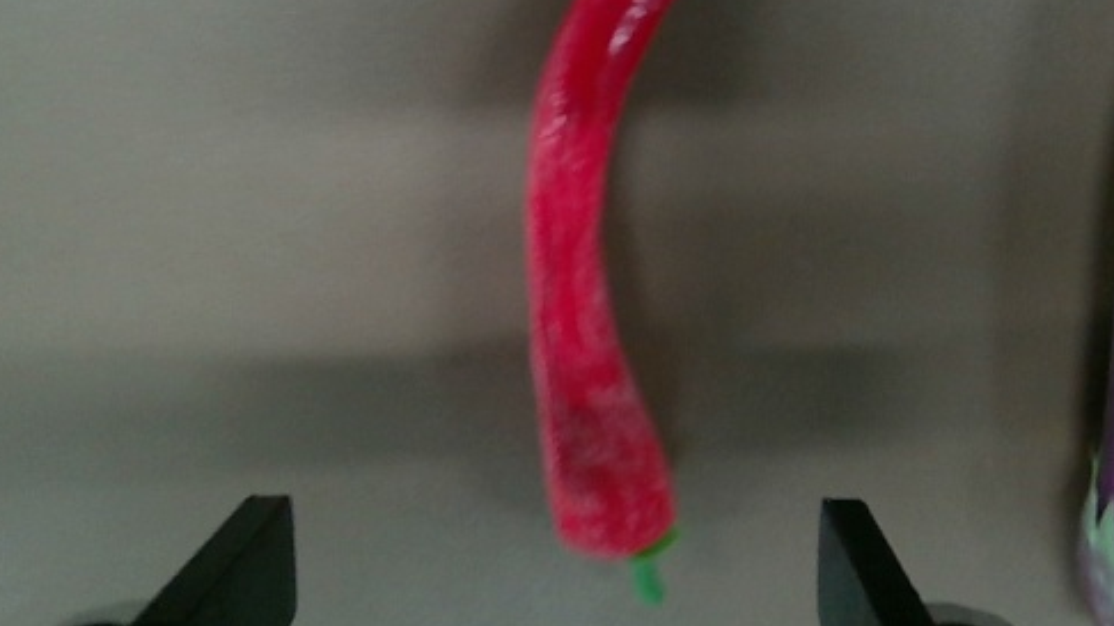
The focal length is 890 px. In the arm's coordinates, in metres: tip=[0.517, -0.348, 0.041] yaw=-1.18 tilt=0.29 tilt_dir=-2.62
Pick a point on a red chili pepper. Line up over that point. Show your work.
Red chili pepper: pixel (610, 491)
Where the gripper would land: (561, 409)
Offset right in the picture ≈ 0.011 m
Offset up in the picture ≈ -0.023 m
Picture right, in the arm's axes = (cos(yaw), sin(yaw)) = (cos(-1.18), sin(-1.18)) = (0.381, -0.925)
Picture up, in the arm's axes = (-sin(yaw), cos(yaw)) = (0.925, 0.381)
Move = offset right · picture right + offset up · picture up = 0.011 · (0.381, -0.925) + (-0.023) · (0.925, 0.381) = (-0.017, -0.019) m
Goal = tip + move = (0.517, -0.348) + (-0.017, -0.019) = (0.500, -0.367) m
Distance to move = √((-0.017)² + (-0.019)²) = 0.025 m
Lined up before the move (within 0.02 m)? 0.025 ≥ 0.02, so no
